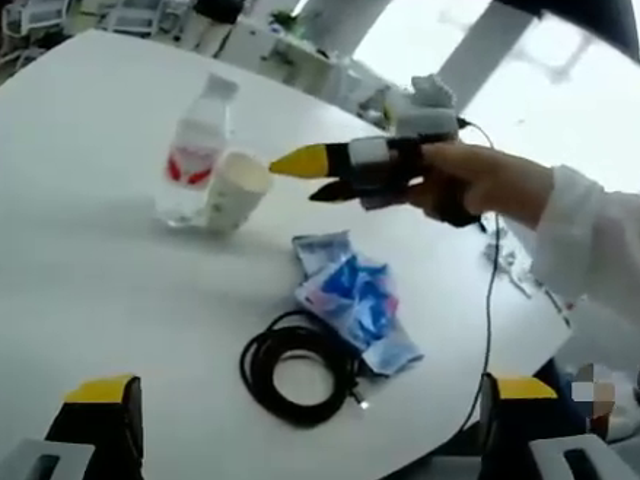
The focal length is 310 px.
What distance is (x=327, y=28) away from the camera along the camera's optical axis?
446.3cm

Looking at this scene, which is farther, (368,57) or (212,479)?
(368,57)

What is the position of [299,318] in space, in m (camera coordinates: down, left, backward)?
(0.087, 0.022, -0.334)

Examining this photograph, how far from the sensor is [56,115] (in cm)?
32.3

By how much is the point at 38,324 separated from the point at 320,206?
45.6cm

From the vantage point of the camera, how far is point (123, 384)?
0.078m

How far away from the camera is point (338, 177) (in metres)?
0.272

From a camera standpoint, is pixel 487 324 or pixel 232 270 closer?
pixel 232 270

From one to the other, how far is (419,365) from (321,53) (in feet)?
12.151

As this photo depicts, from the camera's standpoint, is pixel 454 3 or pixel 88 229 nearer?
pixel 88 229

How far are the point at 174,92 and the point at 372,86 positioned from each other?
11.287 feet

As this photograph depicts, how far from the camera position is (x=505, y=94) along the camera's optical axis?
2243mm

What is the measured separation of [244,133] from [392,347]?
0.483 m

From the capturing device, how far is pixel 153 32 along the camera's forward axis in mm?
2029

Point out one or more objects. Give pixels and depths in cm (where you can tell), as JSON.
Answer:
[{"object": "white paper cup", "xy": [236, 190], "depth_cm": 31.4}, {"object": "thin cable", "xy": [489, 326]}, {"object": "white table", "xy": [24, 253]}, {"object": "coiled black cable", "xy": [298, 366]}, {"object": "clear plastic water bottle", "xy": [196, 155]}]

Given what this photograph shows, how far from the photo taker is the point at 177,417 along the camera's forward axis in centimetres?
19.2

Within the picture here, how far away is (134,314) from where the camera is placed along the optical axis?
230 millimetres

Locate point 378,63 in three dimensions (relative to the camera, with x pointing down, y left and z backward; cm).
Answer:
(-234.6, -80.7, -360.5)
